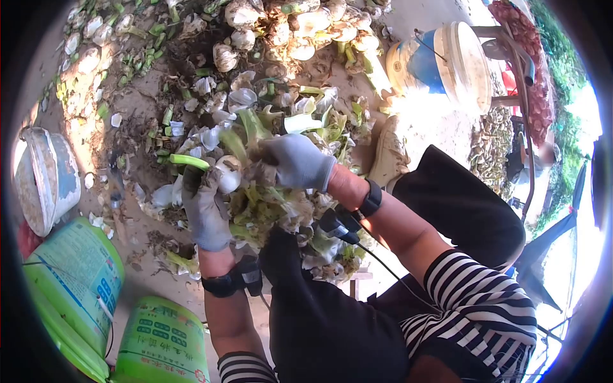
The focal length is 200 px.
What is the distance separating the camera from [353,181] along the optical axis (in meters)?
0.268

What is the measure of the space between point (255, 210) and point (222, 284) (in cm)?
13.9

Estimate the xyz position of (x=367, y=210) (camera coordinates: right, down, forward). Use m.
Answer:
(0.085, 0.037, 0.272)

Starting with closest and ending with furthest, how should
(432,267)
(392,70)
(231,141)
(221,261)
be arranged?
(432,267) < (221,261) < (231,141) < (392,70)

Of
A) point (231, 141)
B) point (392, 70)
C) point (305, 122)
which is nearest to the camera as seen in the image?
point (231, 141)

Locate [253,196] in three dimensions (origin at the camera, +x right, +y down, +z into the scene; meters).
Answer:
(-0.097, 0.020, 0.334)

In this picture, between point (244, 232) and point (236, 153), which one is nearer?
point (236, 153)

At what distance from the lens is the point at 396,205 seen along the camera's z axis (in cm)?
27.7

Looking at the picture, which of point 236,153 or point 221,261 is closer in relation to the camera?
point 221,261

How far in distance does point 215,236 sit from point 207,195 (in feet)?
0.191

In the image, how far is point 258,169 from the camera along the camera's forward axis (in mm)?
254

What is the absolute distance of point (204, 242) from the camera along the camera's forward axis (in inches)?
9.19

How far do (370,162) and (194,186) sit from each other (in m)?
0.454

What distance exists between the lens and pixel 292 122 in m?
0.339

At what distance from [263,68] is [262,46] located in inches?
1.93

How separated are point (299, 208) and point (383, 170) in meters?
0.255

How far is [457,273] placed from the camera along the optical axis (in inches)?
6.66

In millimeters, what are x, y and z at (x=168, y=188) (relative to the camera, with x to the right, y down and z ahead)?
(-304, 7, 346)

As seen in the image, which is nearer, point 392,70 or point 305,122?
point 305,122

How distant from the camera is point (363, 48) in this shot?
0.351 meters

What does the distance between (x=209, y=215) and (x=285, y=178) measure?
0.114 metres

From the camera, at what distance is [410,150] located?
0.586 metres

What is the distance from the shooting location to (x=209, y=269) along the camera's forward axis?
0.783ft
